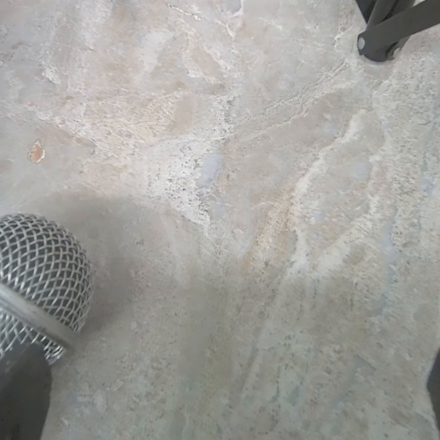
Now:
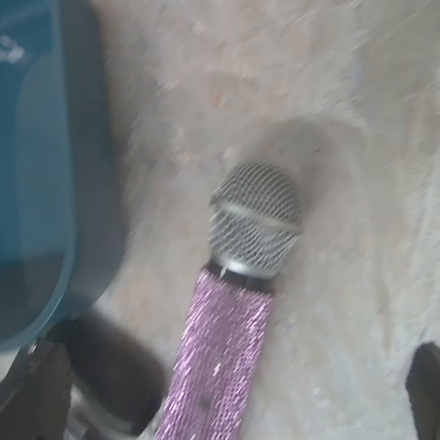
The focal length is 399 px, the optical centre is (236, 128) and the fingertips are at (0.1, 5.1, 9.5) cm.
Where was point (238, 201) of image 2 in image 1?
out of view
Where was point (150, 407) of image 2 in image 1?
out of view
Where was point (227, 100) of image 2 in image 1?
[48, 156]
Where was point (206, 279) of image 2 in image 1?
out of view
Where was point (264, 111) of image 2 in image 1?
[90, 179]
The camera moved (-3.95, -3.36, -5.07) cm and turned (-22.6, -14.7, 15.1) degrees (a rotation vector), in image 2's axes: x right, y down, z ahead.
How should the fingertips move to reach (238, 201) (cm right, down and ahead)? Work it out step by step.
Same point in image 1: out of view, so can't triangulate
Estimated depth ≈ 19.3 cm
Right of the camera ≈ 0.1 cm
Down from the camera ≈ 3.3 cm
From the fingertips = (right, down, depth) - fingertips = (0.1, 3.3, 19.3) - (0.1, 5.1, 9.5) = (0.0, -1.8, 9.8) cm
Is that point where the fingertips would close? no
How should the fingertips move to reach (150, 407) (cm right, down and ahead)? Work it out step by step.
Same point in image 1: out of view, so can't triangulate
Estimated depth ≈ 22.6 cm
Right of the camera ≈ -4.9 cm
Down from the camera ≈ 14.7 cm
From the fingertips = (right, down, depth) - fingertips = (-4.9, 14.7, 22.6) - (0.1, 5.1, 9.5) = (-5.0, 9.6, 13.1) cm
Is that point where the fingertips would close? no
